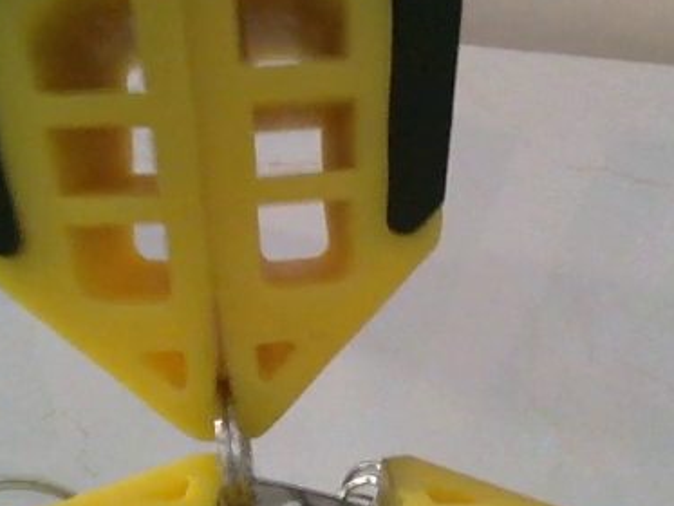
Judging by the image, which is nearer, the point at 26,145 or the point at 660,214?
the point at 26,145

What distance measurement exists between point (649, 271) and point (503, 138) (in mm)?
142

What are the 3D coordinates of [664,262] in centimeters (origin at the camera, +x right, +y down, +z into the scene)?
(19.1, 0.6, 42.6)

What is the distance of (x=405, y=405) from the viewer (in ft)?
1.031

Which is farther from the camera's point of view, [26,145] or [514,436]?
[514,436]

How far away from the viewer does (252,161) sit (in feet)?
0.234

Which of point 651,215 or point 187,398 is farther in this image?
point 651,215

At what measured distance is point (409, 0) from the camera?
0.214ft

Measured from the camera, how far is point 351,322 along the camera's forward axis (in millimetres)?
82

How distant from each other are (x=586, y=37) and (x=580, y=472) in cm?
52.7

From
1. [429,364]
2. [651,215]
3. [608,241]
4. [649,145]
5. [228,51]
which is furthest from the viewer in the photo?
[649,145]

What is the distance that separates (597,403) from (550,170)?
0.639 feet

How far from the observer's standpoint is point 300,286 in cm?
8.0

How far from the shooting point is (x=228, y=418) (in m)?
0.087

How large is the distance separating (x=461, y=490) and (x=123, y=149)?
5.4cm

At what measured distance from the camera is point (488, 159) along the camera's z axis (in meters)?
0.480

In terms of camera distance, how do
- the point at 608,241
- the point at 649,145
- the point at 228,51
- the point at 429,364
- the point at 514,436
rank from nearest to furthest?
the point at 228,51, the point at 514,436, the point at 429,364, the point at 608,241, the point at 649,145

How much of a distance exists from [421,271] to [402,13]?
322 mm

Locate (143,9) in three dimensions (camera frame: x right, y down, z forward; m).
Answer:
(-0.017, -0.022, 0.062)

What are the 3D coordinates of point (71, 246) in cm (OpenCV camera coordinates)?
(-2.8, -0.1, 7.4)

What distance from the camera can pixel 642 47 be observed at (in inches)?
28.55

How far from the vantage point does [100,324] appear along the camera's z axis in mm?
78
